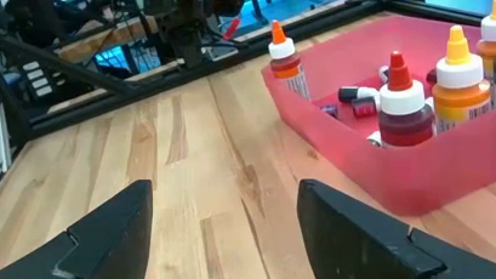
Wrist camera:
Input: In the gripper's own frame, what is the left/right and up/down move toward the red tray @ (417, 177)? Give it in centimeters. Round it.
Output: It's 14 centimeters right and 7 centimeters down in the gripper's frame.
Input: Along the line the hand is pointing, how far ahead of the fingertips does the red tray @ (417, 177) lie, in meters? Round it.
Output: 0.15 meters ahead.
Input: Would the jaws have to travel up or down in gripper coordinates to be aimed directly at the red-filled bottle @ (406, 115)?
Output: It's down in the gripper's frame.
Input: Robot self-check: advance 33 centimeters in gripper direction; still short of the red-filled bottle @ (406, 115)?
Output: No.
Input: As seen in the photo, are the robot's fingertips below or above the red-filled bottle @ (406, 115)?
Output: In the photo, the robot's fingertips are below the red-filled bottle @ (406, 115).
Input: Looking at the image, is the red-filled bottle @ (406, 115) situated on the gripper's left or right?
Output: Hmm, right.
